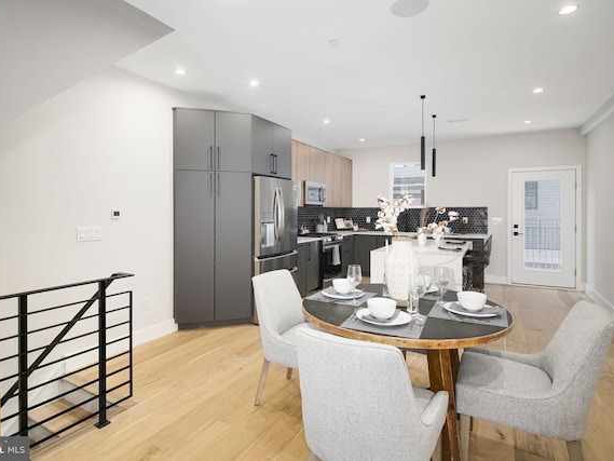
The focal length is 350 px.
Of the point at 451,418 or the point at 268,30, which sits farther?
the point at 268,30

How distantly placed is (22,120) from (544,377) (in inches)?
142

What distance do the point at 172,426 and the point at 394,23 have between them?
3042 millimetres

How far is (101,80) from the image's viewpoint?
3043 millimetres

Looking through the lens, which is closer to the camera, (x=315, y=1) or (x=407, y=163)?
(x=315, y=1)

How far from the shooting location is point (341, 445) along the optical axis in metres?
1.22

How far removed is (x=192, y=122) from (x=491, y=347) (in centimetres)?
375

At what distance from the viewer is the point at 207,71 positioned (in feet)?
11.0

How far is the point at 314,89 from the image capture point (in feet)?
12.7

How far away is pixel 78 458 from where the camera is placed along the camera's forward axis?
6.07ft

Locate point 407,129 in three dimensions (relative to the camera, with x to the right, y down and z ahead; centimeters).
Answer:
(160, -162, 569)

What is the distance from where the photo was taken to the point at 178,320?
12.4ft

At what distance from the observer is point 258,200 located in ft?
13.2

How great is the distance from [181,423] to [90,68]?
2.21 m

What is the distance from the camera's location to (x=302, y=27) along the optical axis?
2.57 metres

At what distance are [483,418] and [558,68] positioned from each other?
10.8 ft

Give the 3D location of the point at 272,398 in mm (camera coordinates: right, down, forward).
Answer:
(-239, 1161, 2441)

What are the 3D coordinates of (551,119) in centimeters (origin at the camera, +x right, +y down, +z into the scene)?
(347, -158, 510)

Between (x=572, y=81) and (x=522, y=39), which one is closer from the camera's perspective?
(x=522, y=39)

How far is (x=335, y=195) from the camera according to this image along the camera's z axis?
6844 millimetres

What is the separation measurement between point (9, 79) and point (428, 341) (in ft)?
7.60

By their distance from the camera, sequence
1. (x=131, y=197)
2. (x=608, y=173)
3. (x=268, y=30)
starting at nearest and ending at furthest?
(x=268, y=30), (x=131, y=197), (x=608, y=173)

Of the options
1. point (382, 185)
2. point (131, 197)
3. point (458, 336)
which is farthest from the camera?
point (382, 185)
